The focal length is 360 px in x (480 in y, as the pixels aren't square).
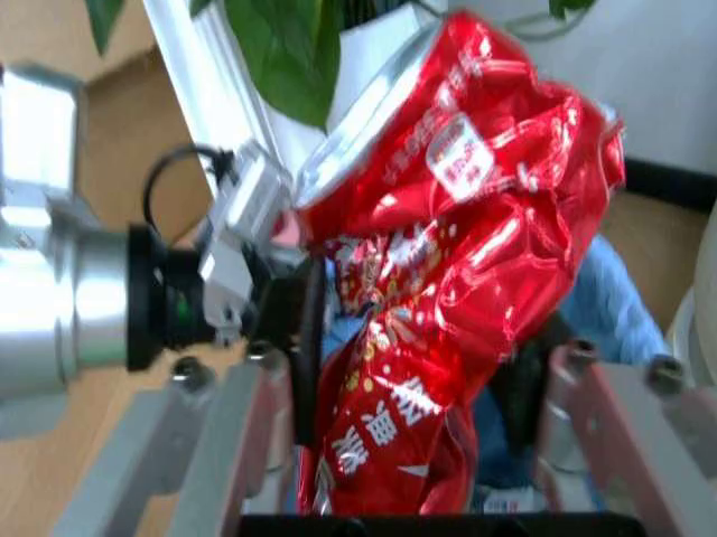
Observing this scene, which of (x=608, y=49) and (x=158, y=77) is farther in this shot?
(x=158, y=77)

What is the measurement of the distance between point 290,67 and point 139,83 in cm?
71.1

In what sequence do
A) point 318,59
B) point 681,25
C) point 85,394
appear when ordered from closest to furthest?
point 318,59 < point 681,25 < point 85,394

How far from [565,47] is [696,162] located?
302mm

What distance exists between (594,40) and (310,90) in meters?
0.631

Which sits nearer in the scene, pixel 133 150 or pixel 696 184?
pixel 696 184

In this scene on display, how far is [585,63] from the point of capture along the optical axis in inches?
29.28

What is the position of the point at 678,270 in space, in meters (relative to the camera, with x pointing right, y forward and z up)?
(0.592, 0.639, -0.002)

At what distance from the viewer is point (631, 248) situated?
27.12 inches

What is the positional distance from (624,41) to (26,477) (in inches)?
53.58

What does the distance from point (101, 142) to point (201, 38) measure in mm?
357

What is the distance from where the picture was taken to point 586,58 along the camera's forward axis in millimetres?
739

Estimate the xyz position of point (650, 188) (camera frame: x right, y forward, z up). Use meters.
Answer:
(0.632, 0.747, 0.128)

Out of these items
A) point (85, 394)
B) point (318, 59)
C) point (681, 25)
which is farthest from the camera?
point (85, 394)

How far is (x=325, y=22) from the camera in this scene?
38.5 centimetres

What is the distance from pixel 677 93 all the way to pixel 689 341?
42.4 cm

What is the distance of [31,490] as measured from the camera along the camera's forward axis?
27.65 inches

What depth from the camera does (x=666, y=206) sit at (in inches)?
28.65

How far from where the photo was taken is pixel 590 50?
0.727 metres

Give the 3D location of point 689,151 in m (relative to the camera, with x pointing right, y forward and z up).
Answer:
(0.656, 0.684, 0.171)

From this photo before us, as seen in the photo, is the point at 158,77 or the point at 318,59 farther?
the point at 158,77

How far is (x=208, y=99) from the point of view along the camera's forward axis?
879mm

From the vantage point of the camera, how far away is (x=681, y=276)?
0.630 m
